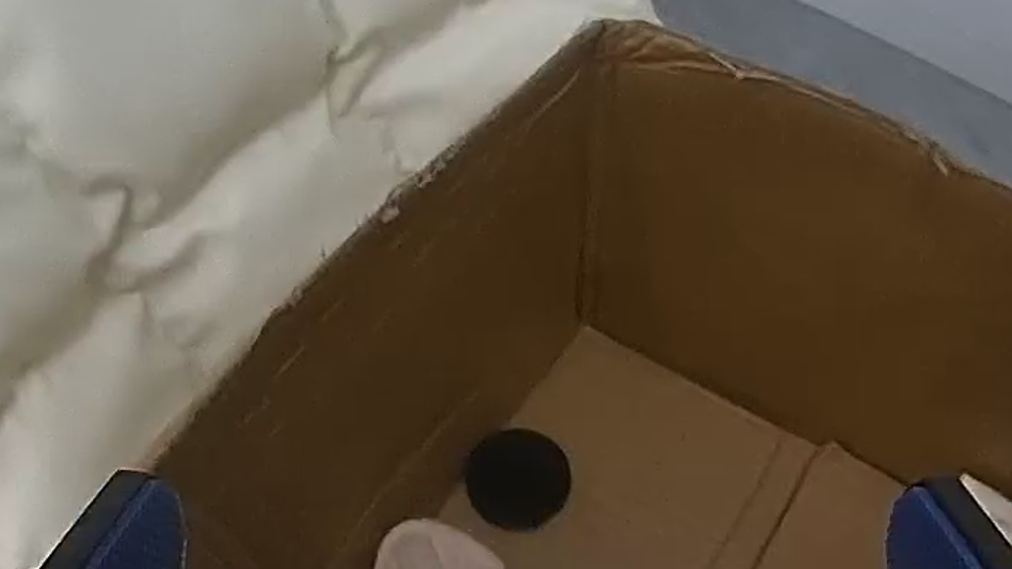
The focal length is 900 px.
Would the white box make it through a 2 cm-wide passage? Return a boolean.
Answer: not in the image
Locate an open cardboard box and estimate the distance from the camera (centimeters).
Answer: column 845, row 213, 33.9 cm
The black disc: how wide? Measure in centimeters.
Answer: 5.5 cm
